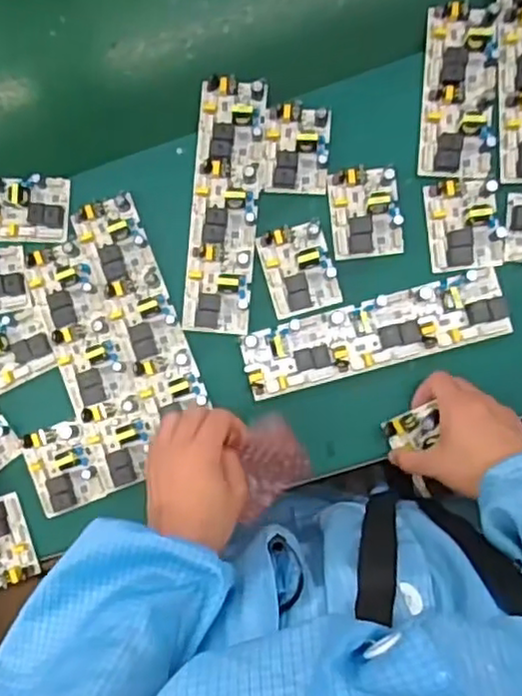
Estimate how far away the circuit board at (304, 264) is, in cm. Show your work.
Edge pixels: (287, 226), (311, 312)
Physical size ≈ 8.2 cm
Apparent size = √((311 − 287)² + (312 − 226)²) = 89 px
Focal length ≈ 670 px
Depth = focal length × physical size ÷ apparent size = 670 × 8.2 ÷ 89 = 61.7 cm
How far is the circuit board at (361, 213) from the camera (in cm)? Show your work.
Edge pixels: (362, 167), (362, 258)
Physical size ≈ 8.4 cm
Apparent size = 258 − 167 = 91 px
Depth = focal length × physical size ÷ apparent size = 670 × 8.4 ÷ 91 = 61.8 cm
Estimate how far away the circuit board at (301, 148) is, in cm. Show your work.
Edge pixels: (297, 102), (297, 194)
Physical size ≈ 8.6 cm
Apparent size = 194 − 102 = 92 px
Depth = focal length × physical size ÷ apparent size = 670 × 8.6 ÷ 92 = 62.6 cm
